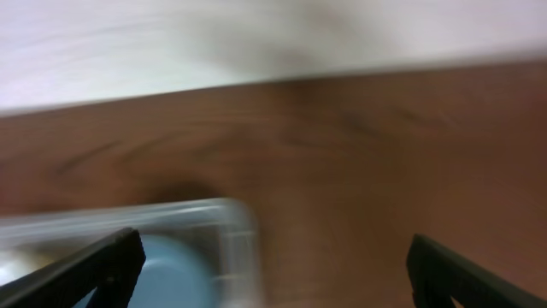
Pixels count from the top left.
Find the depth of the light blue cup. (in centimeters) Number only. 35.2
To get my fingers lined up with the light blue cup, which way and how far do I move sideways? (in centimeters) Number only. Use signs: + is right. -12.5
camera image wise should i go up or down to be aiming at the light blue cup down
